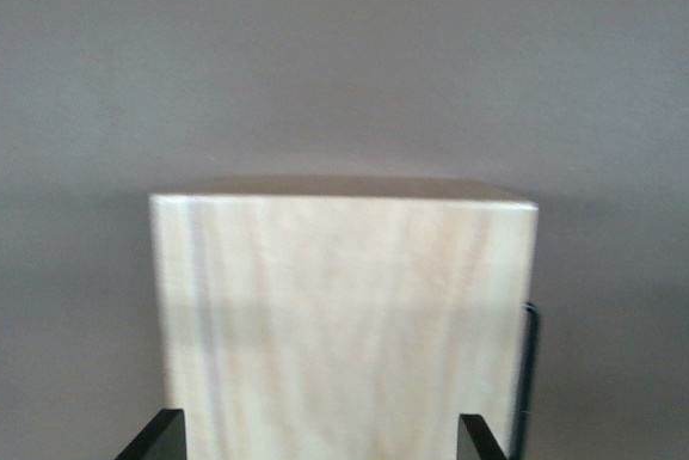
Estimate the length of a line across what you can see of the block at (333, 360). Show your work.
Physical size ≈ 26.1 cm
Endpoints: (165, 360), (520, 360)
Size in the image = 520 − 165 = 355 px
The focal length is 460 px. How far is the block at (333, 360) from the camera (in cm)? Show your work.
Depth = focal length × physical size / size in the image = 460 × 26.1 / 355 = 33.8 cm
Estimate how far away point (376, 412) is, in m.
0.35
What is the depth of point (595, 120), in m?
0.50
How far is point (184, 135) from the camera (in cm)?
50.9
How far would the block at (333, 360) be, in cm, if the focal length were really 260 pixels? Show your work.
Depth = focal length × physical size / size in the image = 260 × 26.1 / 355 = 19.1 cm
